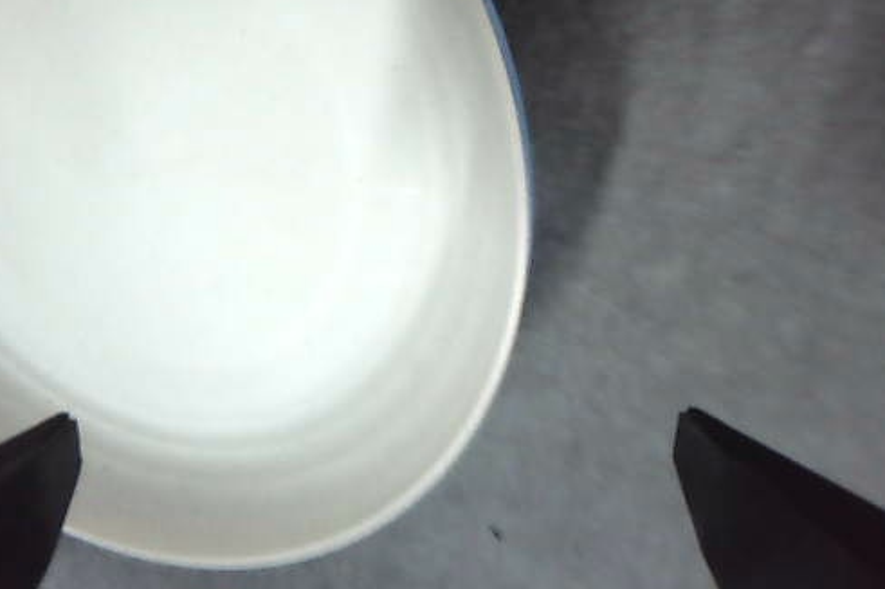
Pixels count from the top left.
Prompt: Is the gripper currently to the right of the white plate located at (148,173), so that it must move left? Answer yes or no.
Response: Yes

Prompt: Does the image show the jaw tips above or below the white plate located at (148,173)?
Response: The jaw tips appear below the white plate located at (148,173) in the image.

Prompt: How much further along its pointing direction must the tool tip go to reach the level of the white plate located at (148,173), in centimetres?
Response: 10.3cm from the fingertips.

